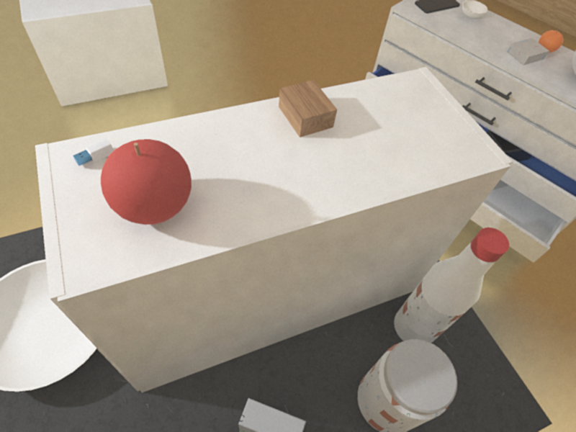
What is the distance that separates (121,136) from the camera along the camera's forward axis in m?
0.38

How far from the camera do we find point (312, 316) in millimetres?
530

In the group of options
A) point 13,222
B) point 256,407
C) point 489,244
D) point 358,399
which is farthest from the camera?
point 13,222

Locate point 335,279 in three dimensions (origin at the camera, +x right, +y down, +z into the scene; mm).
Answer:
(52, 69, 456)

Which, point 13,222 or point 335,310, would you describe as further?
point 13,222

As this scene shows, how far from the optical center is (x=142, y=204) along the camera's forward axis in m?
0.29

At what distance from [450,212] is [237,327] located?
0.848 ft

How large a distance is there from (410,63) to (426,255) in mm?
1081

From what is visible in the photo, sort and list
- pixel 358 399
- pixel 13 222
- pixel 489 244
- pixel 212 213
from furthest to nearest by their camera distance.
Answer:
1. pixel 13 222
2. pixel 358 399
3. pixel 489 244
4. pixel 212 213

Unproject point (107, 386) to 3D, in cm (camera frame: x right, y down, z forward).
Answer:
(-22.2, 21.0, 51.4)

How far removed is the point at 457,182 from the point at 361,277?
16.2cm

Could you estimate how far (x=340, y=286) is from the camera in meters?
0.48

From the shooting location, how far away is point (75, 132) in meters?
1.60

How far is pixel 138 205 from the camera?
0.943 ft

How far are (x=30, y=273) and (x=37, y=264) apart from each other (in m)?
0.02

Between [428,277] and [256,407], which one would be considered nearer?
[256,407]

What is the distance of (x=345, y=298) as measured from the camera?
0.52 metres

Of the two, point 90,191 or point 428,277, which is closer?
point 90,191

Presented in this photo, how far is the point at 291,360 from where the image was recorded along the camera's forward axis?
54.9cm

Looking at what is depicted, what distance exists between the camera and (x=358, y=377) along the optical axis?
1.781 ft

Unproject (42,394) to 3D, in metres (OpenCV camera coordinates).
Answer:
(-0.296, 0.215, 0.503)

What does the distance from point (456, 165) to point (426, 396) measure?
8.90 inches

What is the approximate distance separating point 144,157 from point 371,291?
0.35 m
